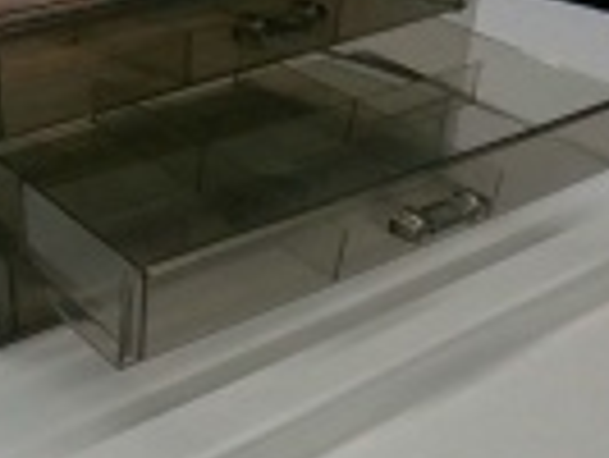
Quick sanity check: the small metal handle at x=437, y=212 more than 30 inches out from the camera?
No.
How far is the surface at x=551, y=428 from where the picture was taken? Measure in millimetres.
309 millimetres.
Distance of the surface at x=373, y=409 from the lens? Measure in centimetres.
30.9 centimetres.
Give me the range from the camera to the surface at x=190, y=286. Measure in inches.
10.5 inches.
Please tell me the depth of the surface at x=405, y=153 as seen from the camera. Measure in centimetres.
42.6 centimetres.
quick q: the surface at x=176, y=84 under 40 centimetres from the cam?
Yes.
